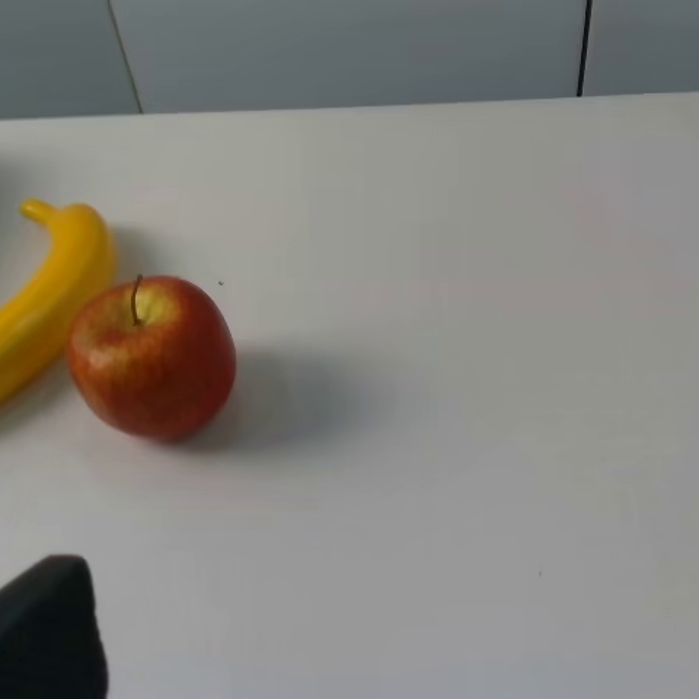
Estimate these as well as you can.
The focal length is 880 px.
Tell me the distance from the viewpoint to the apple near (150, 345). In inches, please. 16.5 inches
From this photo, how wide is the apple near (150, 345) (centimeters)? 7.7 centimeters
